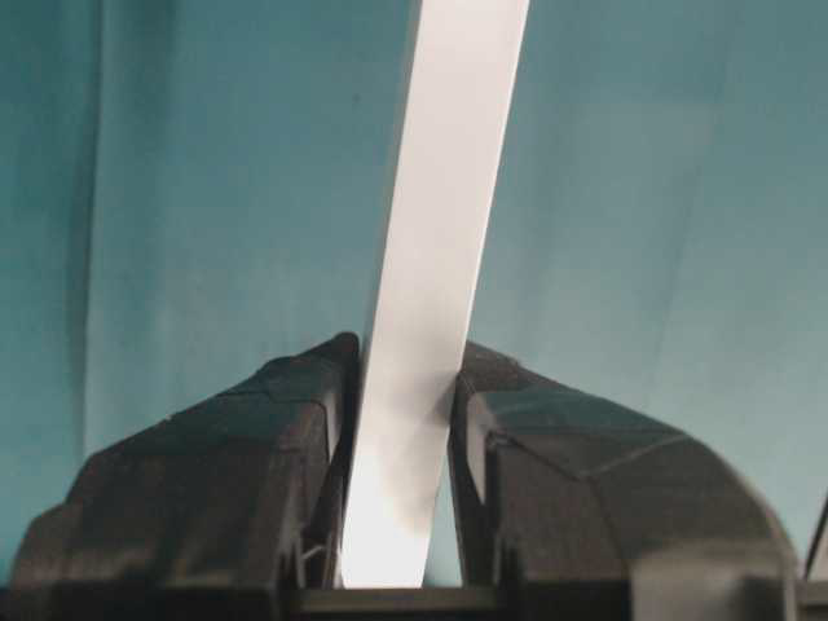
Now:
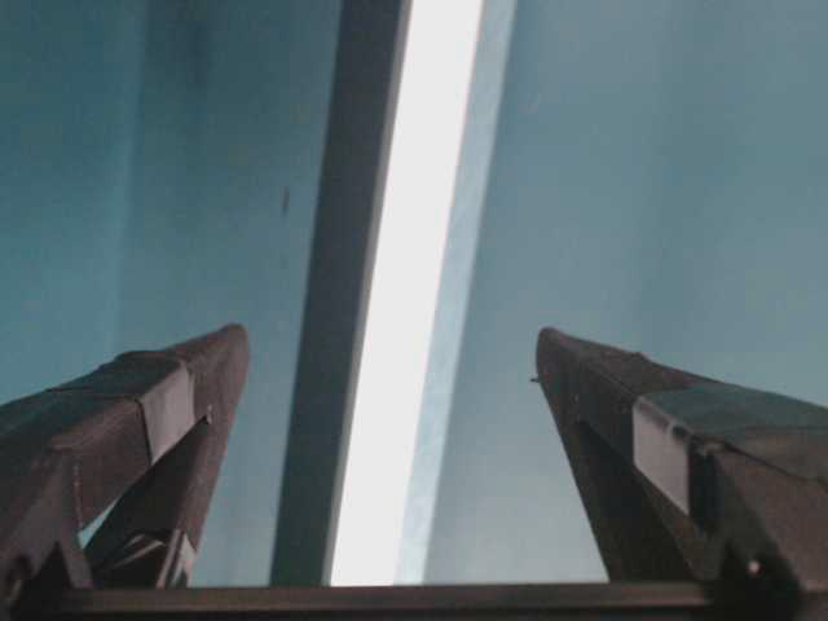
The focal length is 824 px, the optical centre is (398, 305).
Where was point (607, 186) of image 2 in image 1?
[527, 137]
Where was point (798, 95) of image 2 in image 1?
[630, 92]
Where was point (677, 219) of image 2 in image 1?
[563, 155]
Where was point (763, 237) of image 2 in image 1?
[608, 166]
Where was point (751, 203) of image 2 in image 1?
[602, 148]
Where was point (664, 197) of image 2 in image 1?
[557, 143]
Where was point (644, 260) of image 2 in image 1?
[545, 176]
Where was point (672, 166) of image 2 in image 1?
[562, 127]
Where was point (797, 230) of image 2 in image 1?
[626, 163]
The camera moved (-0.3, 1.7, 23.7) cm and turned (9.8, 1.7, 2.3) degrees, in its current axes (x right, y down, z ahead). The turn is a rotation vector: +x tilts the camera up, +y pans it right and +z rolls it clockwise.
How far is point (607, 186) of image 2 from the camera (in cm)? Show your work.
Same point in image 1: (527, 137)
Lens distortion: small
Corrected for the turn = (527, 137) rotated by (-9.8, -1.7, -2.3) degrees = (496, 276)
Disparity in x = 496 - 607 = -111 px
Pixels from centre = 496 - 398 = 98 px
Depth = (focal length * move right - pixels from centre * move ahead) / disparity = (824 * (-0.3) - 98 * 23.7) / (-111) = (-247.2 - 2322.6) / (-111) = -2569.8 / (-111) = 23.2 cm
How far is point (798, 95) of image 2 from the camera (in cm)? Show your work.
Same point in image 1: (630, 92)
Lens distortion: small
Corrected for the turn = (630, 92) rotated by (-9.8, -1.7, -2.3) degrees = (592, 230)
Disparity in x = 592 - 798 = -206 px
Pixels from centre = 592 - 398 = 194 px
Depth = (focal length * move right - pixels from centre * move ahead) / disparity = (824 * (-0.3) - 194 * 23.7) / (-206) = (-247.2 - 4597.8) / (-206) = -4845 / (-206) = 23.5 cm
